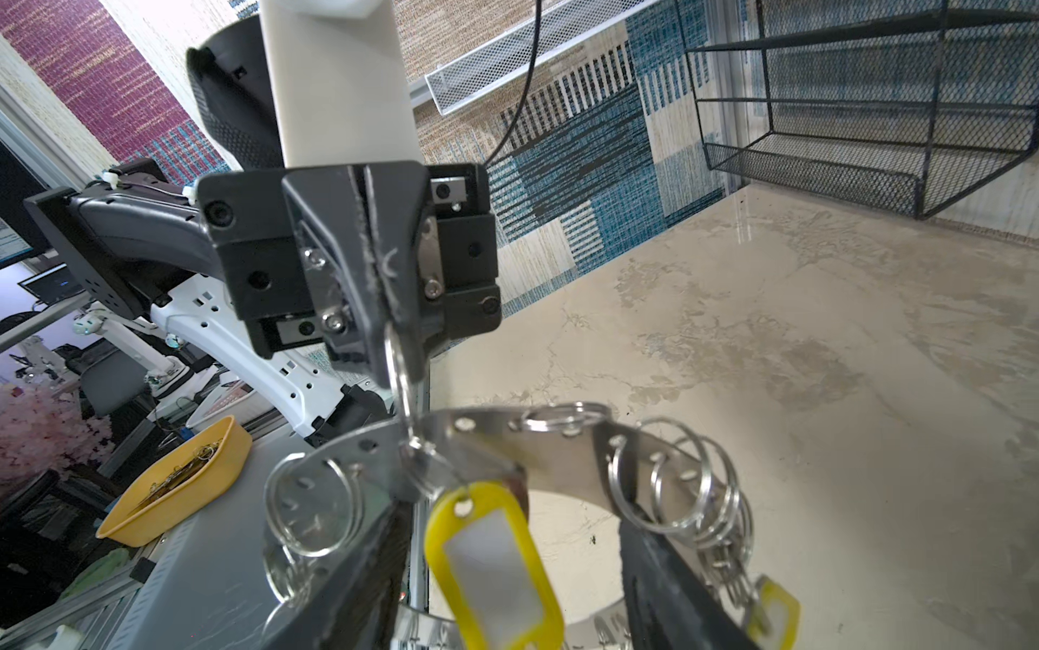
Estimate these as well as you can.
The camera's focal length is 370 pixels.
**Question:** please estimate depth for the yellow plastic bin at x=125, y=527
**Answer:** Looks like 63.4 centimeters.

